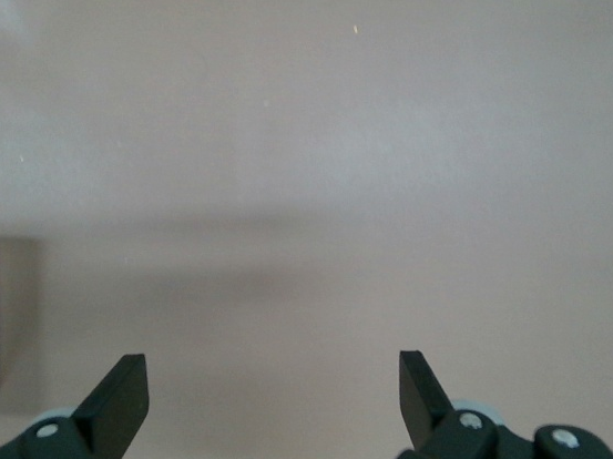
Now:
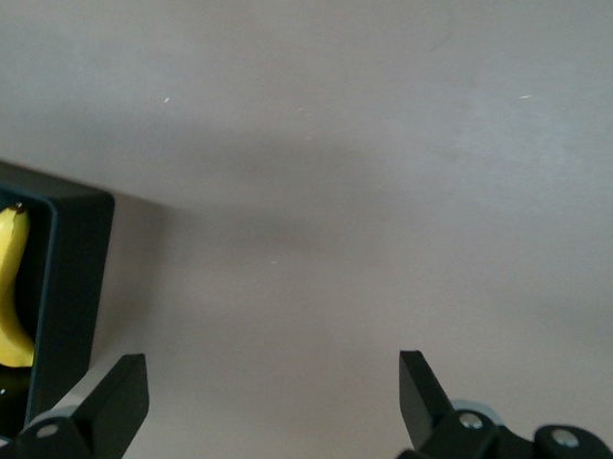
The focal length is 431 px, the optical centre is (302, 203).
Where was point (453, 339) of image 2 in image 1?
[266, 285]
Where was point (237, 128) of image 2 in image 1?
[77, 167]
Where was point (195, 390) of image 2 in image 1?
[88, 380]
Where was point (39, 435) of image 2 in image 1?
on the gripper
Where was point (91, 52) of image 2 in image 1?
out of view
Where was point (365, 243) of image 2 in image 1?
[186, 229]
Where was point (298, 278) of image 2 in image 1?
[146, 268]
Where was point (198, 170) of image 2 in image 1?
[55, 205]
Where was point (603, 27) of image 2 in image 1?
[300, 49]
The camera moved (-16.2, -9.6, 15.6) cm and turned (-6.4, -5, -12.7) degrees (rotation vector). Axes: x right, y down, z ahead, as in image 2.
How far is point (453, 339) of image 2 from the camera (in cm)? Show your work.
Same point in image 1: (266, 285)
Lens distortion: small
With the camera's turn undone = (266, 285) rotated by (6.4, 5, 12.7) degrees = (292, 230)
Parallax in x = 292 - 453 = -161 px
Pixels from centre = 292 - 302 = -10 px
Depth = (focal length * move right - pixels from centre * move ahead) / parallax = (431 * (-16.2) - (-10) * 15.6) / (-161) = (-6982.2 - (-156)) / (-161) = -6826.2 / (-161) = 42.4 cm
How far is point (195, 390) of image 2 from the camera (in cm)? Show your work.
Same point in image 1: (88, 380)
Lens distortion: small
With the camera's turn undone = (88, 380) rotated by (6.4, 5, 12.7) degrees = (113, 278)
Parallax in y = 278 - 390 = -112 px
Pixels from centre = 278 - 203 = 75 px
Depth = (focal length * move down - pixels from centre * move ahead) / parallax = (431 * (-9.6) - 75 * 15.6) / (-112) = (-4137.6 - 1170) / (-112) = -5307.6 / (-112) = 47.4 cm
